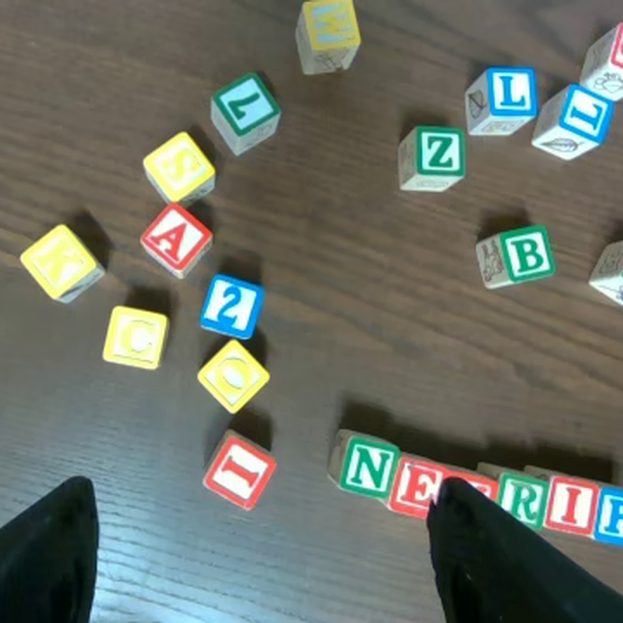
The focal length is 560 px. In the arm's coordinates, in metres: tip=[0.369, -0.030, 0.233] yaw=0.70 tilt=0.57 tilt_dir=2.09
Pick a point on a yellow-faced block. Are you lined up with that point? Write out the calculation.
Yellow-faced block: at (234, 378)
Going straight down, the gripper lands at: (210, 410)
Error right in the picture ≈ 0.013 m
Error up in the picture ≈ 0.020 m
Picture right, in the arm's axes = (cos(yaw), sin(yaw)) = (cos(0.70), sin(0.70)) = (0.765, 0.644)
Picture up, in the arm's axes = (-sin(yaw), cos(yaw)) = (-0.644, 0.765)
Move = error right × picture right + error up × picture up = 0.013 × (0.765, 0.644) + 0.020 × (-0.644, 0.765) = (-0.003, 0.024) m
Goal = tip + move = (0.369, -0.030) + (-0.003, 0.024) = (0.366, -0.006) m
Distance to move = √((-0.003)² + 0.024²) = 0.024 m
Lined up (within 0.02 m)? 0.024 ≥ 0.02, so no
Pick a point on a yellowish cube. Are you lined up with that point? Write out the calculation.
Yellowish cube: at (66, 269)
Going straight down, the gripper lands at: (210, 410)
Error right in the picture ≈ -0.080 m
Error up in the picture ≈ 0.076 m
Picture right, in the arm's axes = (cos(yaw), sin(yaw)) = (cos(0.70), sin(0.70)) = (0.765, 0.644)
Picture up, in the arm's axes = (-sin(yaw), cos(yaw)) = (-0.644, 0.765)
Move = error right × picture right + error up × picture up = -0.080 × (0.765, 0.644) + 0.076 × (-0.644, 0.765) = (-0.110, 0.007) m
Goal = tip + move = (0.369, -0.030) + (-0.110, 0.007) = (0.259, -0.023) m
Distance to move = √((-0.110)² + 0.007²) = 0.110 m
Lined up (within 0.02 m)? 0.110 ≥ 0.02, so no
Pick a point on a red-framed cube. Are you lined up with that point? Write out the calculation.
Red-framed cube: at (177, 239)
Going straight down, the gripper lands at: (210, 410)
Error right in the picture ≈ -0.021 m
Error up in the picture ≈ 0.095 m
Picture right, in the arm's axes = (cos(yaw), sin(yaw)) = (cos(0.70), sin(0.70)) = (0.765, 0.644)
Picture up, in the arm's axes = (-sin(yaw), cos(yaw)) = (-0.644, 0.765)
Move = error right × picture right + error up × picture up = -0.021 × (0.765, 0.644) + 0.095 × (-0.644, 0.765) = (-0.077, 0.059) m
Goal = tip + move = (0.369, -0.030) + (-0.077, 0.059) = (0.292, 0.029) m
Distance to move = √((-0.077)² + 0.059²) = 0.097 m
Lined up (within 0.02 m)? 0.097 ≥ 0.02, so no
